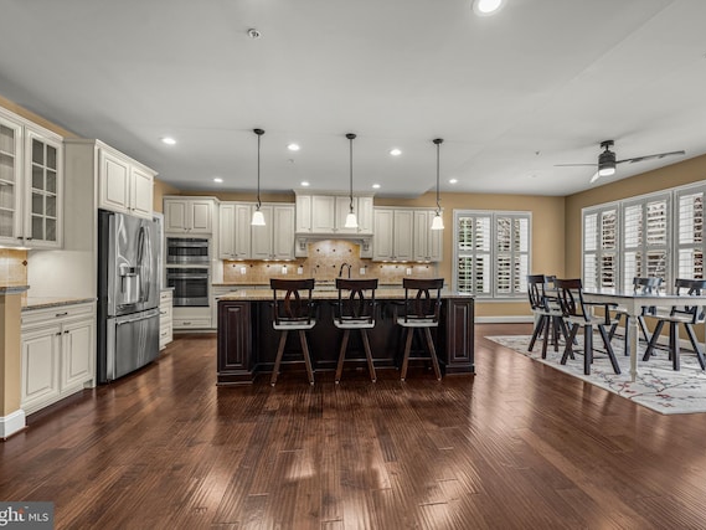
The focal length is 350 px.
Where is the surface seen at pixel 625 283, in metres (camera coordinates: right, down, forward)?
(4.97, 0.34, 6.25)

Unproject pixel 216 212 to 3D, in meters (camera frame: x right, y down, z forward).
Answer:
(-2.55, -0.98, 6.73)

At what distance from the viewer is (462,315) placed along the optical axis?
3883mm

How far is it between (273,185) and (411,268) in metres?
3.22

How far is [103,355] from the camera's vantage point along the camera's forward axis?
3.64 metres

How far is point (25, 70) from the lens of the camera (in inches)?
113

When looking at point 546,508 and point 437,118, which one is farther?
point 437,118

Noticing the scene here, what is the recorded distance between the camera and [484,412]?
112 inches

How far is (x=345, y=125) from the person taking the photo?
12.6 feet

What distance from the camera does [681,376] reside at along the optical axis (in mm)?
3707

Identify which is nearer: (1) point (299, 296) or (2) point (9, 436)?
(2) point (9, 436)

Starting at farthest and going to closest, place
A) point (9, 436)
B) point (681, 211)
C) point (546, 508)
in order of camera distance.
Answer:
point (681, 211) → point (9, 436) → point (546, 508)

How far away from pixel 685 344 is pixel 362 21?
249 inches

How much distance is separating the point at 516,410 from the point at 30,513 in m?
3.12

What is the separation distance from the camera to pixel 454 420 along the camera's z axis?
8.89 ft

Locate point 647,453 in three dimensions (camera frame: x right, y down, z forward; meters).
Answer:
(1.86, 1.19, 2.17)

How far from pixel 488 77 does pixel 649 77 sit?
1404 millimetres

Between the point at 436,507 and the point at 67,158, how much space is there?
433 centimetres

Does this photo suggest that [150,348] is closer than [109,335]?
No

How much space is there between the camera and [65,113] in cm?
362

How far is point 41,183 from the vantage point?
337 cm

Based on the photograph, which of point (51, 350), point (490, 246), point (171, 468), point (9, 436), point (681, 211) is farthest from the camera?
point (490, 246)

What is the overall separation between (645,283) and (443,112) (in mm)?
3928
